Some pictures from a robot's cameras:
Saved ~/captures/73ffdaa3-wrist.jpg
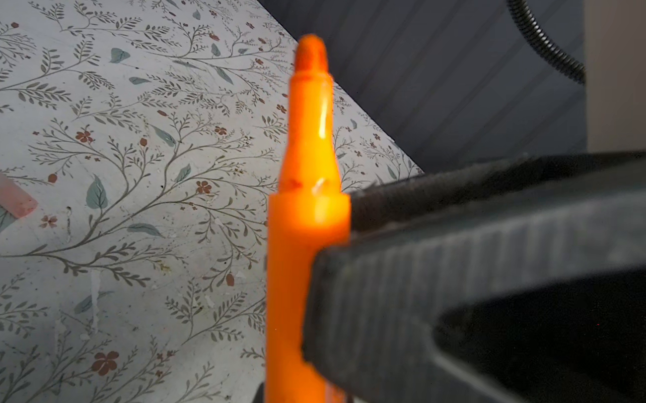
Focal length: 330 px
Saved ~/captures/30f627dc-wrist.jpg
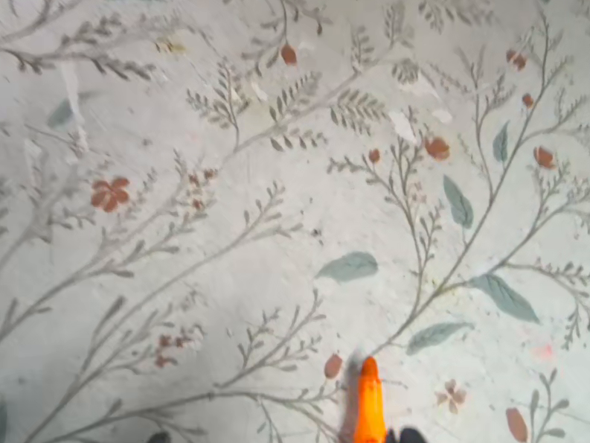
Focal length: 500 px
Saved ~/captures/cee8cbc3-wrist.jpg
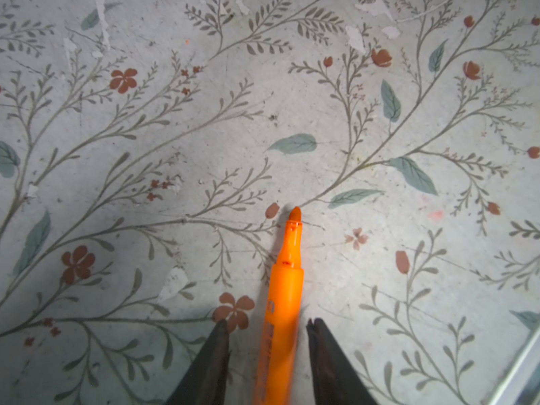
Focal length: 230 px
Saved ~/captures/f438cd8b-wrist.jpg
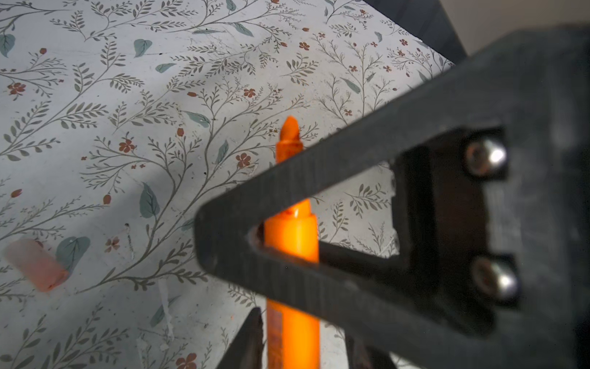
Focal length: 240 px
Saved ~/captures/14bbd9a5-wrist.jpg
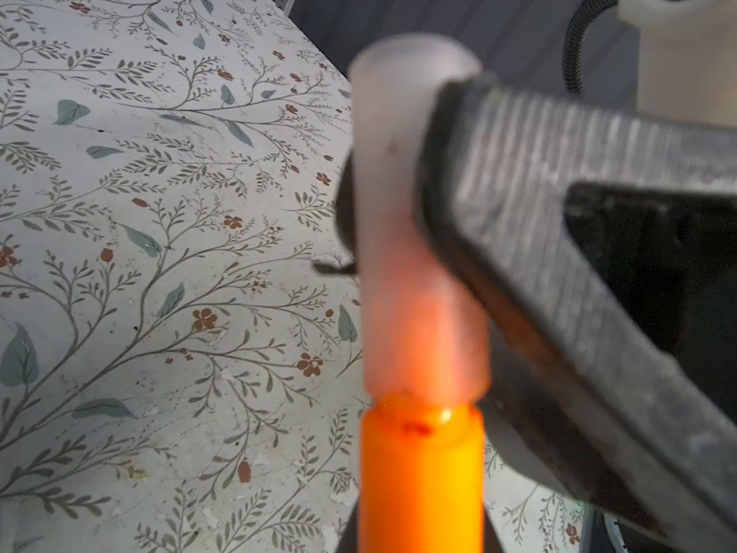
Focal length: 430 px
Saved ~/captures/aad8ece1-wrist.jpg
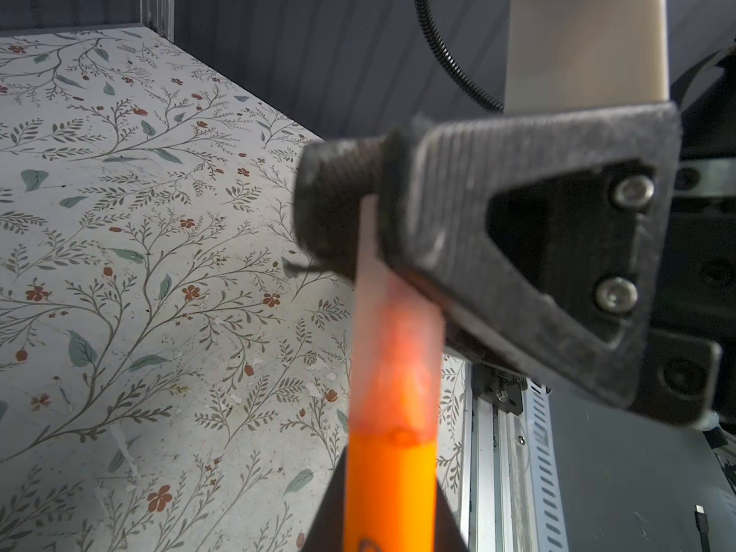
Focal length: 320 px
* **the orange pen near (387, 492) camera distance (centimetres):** 5
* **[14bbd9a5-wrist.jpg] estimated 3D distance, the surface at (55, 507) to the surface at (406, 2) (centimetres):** 64
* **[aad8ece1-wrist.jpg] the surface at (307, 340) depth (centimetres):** 34
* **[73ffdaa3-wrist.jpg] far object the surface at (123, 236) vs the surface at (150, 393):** surface at (123, 236)
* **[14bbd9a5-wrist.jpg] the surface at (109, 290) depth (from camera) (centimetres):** 28
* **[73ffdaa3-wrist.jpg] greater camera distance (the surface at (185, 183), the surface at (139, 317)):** surface at (185, 183)
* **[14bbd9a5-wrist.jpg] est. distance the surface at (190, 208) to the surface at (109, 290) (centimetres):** 9
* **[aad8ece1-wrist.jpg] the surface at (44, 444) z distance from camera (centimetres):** 22
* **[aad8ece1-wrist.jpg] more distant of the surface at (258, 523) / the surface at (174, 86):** surface at (174, 86)
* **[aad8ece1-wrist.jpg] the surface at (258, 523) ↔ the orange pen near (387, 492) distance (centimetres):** 24
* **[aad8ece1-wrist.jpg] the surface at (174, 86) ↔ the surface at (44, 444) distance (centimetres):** 50
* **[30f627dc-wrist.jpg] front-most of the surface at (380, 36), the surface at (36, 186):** surface at (36, 186)
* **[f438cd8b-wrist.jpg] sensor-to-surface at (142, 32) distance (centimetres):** 30
